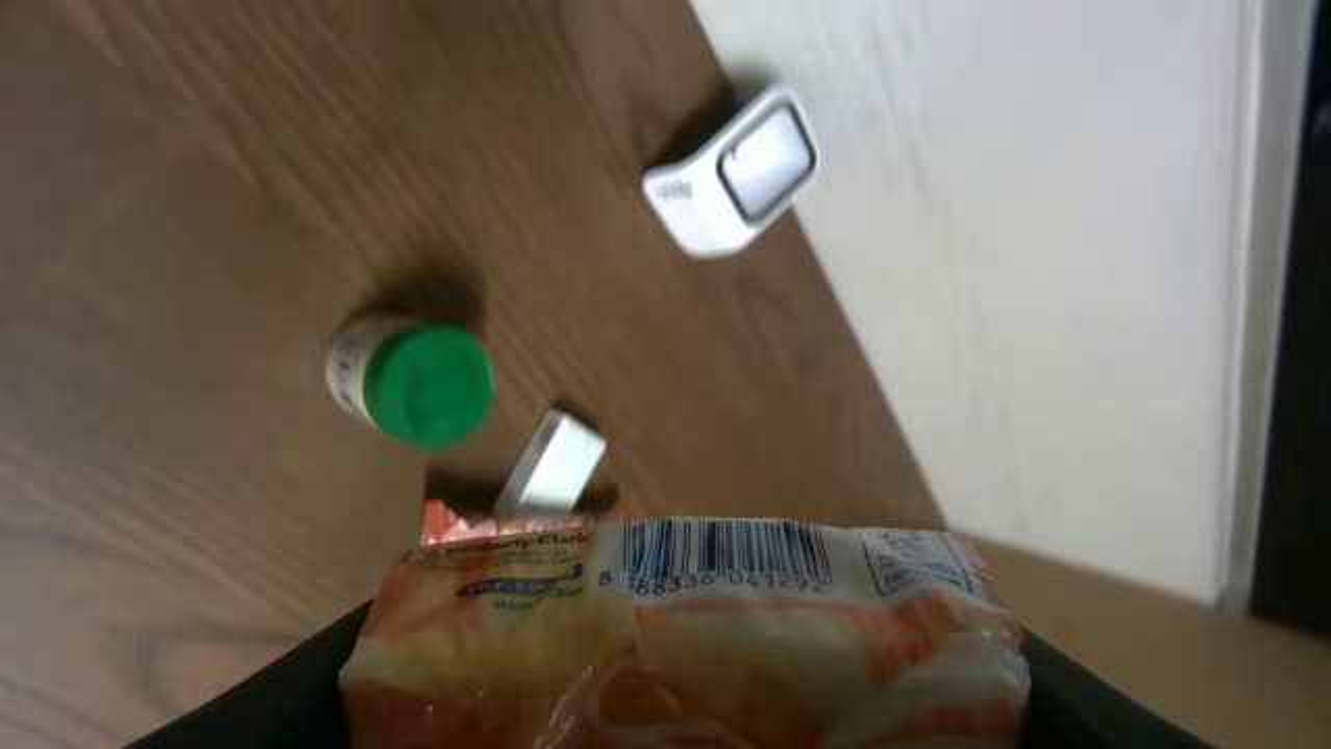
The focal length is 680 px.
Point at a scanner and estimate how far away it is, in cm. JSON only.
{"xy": [733, 171], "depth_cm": 52.2}
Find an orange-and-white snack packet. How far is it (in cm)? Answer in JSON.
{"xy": [687, 633], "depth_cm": 6.9}
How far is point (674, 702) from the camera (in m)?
0.07
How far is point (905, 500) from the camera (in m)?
1.00
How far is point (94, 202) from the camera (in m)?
0.32
